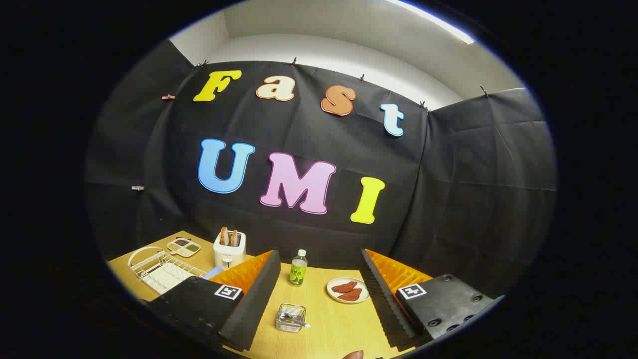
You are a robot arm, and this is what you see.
The spot at (x=394, y=242) to the spot at (x=438, y=253), how far? Measure in centimetres. Tell me briefly.
Approximately 34.0 centimeters.
Of the spot at (x=261, y=165) and the spot at (x=419, y=118), is the latter farther from the camera?
yep
Let me know the depth of the spot at (x=394, y=242). Measure in centimetres. Tell me briefly.
That's 96.6 centimeters.
What distance separates the spot at (x=198, y=226) from the camera? Measure in centimetres. Tell me briefly.
The spot at (x=198, y=226) sits about 72.4 centimeters away.
The spot at (x=251, y=196) and the spot at (x=275, y=302): which one is nearer to the camera? Tell me briefly.
I'd say the spot at (x=275, y=302).
Camera distance of the spot at (x=438, y=253)? Measure in centimetres. Tell me briefly.
66.8 centimeters, roughly.
